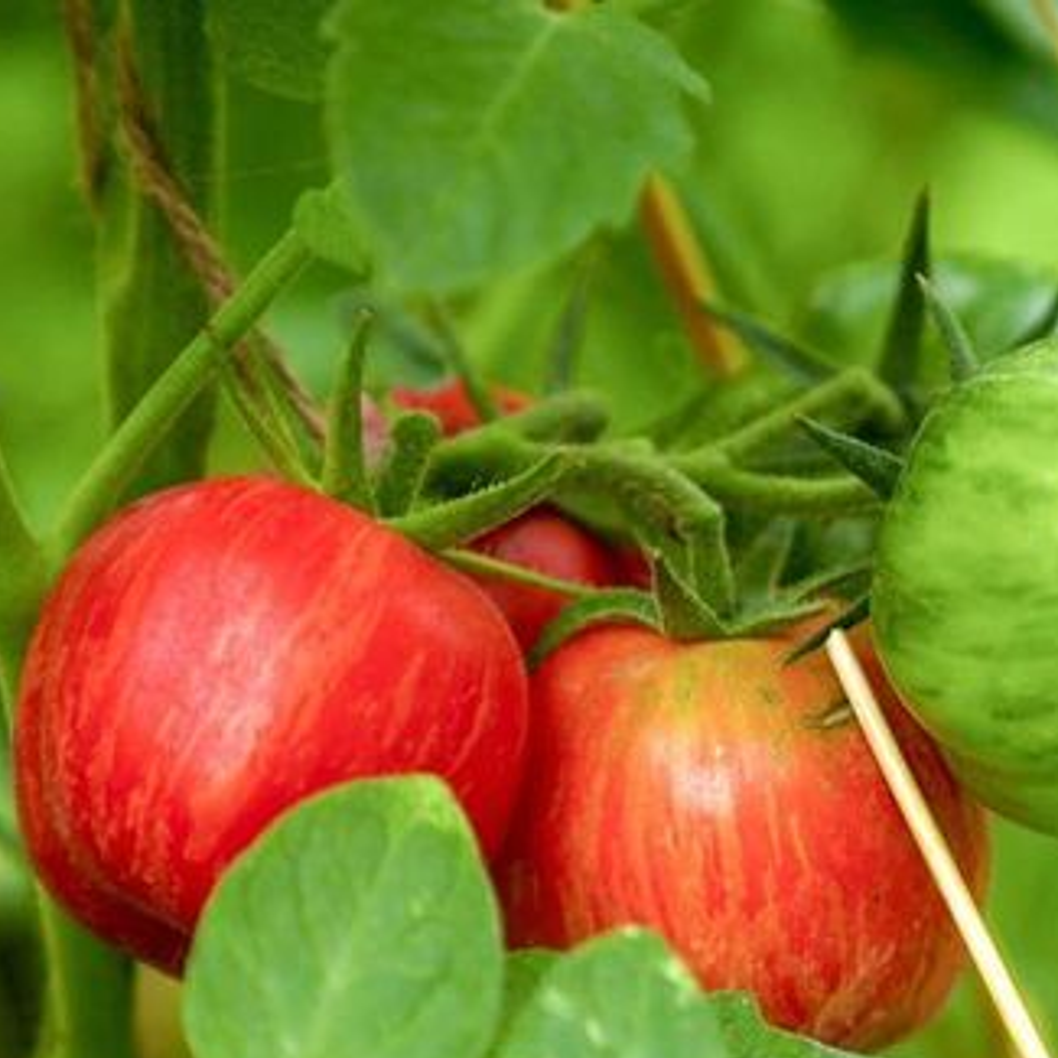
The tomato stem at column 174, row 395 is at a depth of 56.0 centimeters.
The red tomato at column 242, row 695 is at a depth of 53.6 centimeters.
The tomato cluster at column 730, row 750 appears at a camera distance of 56.6 centimeters.
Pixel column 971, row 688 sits 54.7 centimeters from the camera.
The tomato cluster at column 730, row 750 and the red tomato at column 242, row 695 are 6.3 centimeters apart.
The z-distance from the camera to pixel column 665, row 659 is 57.2 centimeters.
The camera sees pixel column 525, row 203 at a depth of 47.8 centimeters.
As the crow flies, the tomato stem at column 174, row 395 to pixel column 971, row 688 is 10.0 centimeters.
